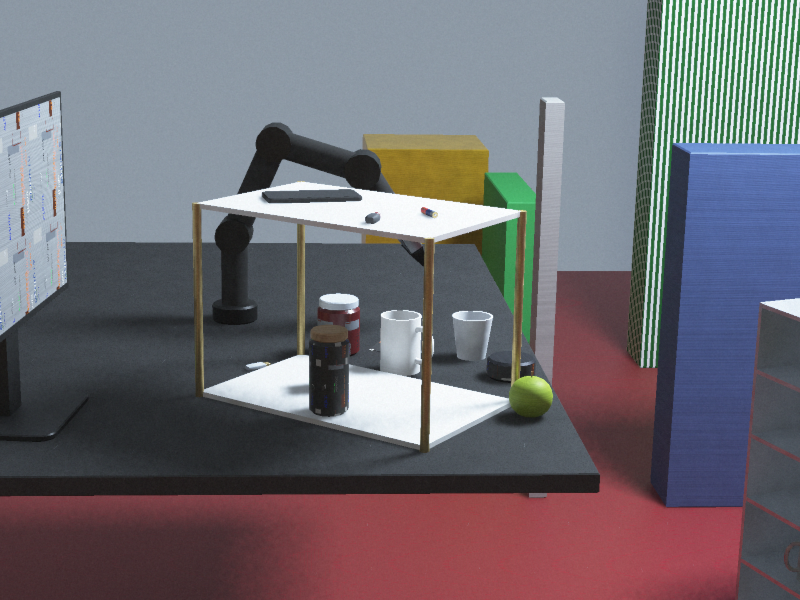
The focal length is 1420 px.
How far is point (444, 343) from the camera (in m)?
2.683
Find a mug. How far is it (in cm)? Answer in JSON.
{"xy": [401, 342], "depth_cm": 246.2}
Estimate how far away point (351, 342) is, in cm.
257.5
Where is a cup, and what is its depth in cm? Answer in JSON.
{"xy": [472, 334], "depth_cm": 255.5}
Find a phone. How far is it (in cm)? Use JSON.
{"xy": [311, 196], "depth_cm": 230.0}
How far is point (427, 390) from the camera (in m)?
2.082
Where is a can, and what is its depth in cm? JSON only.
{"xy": [503, 366], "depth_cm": 244.1}
